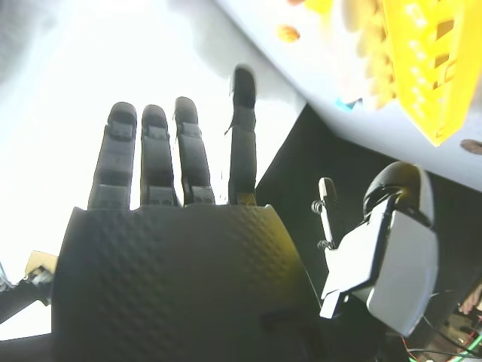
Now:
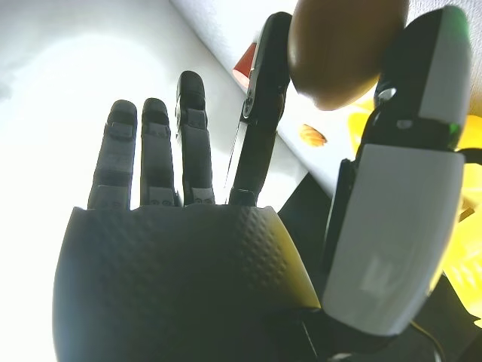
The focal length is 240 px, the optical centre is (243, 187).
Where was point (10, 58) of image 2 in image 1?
[60, 0]
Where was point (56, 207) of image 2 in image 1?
[101, 118]
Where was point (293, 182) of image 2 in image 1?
[292, 112]
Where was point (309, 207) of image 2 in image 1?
[313, 139]
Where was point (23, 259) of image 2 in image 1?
[82, 160]
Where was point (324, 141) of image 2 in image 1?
[298, 36]
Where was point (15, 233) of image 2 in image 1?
[75, 138]
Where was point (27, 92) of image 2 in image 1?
[74, 24]
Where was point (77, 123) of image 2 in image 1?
[110, 48]
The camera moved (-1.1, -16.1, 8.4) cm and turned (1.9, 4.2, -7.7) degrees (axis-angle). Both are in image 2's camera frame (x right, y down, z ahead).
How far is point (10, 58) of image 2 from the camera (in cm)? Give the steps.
In image 1: (60, 0)
Lens distortion: too large to triangulate
Depth ≈ 22.8 cm
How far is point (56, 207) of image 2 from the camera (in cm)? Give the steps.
In image 1: (101, 118)
Lens distortion: too large to triangulate
Depth ≈ 29.2 cm
